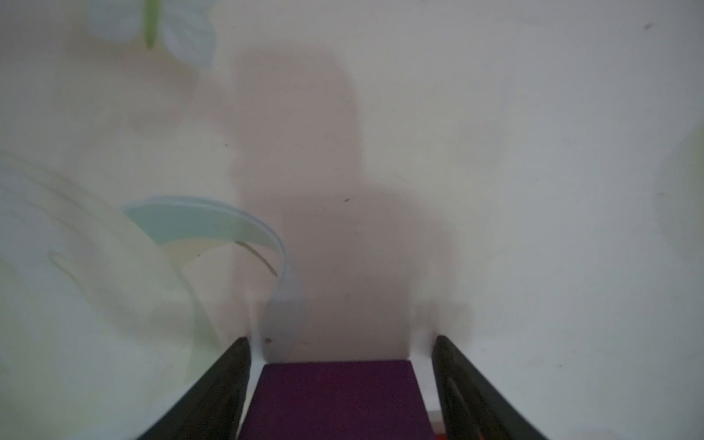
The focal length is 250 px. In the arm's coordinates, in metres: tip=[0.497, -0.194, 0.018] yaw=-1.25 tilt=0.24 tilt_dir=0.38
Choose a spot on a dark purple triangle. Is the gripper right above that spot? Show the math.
Dark purple triangle: at (334, 400)
Where the gripper would land: (344, 342)
Gap right in the picture ~ -0.003 m
Gap up in the picture ~ -0.005 m
Picture right, in the arm's axes = (cos(yaw), sin(yaw)) = (cos(-1.25), sin(-1.25)) = (0.315, -0.949)
Picture up, in the arm's axes = (-sin(yaw), cos(yaw)) = (0.949, 0.315)
Move = gap right * picture right + gap up * picture up = -0.003 * (0.315, -0.949) + (-0.005) * (0.949, 0.315) = (-0.006, 0.001) m
New position = tip + move = (0.497, -0.194) + (-0.006, 0.001) = (0.491, -0.193) m
Length of the move = sqrt((-0.006)**2 + 0.001**2) = 0.006 m
Lined up (within 0.02 m)? 0.006 < 0.02, so yes
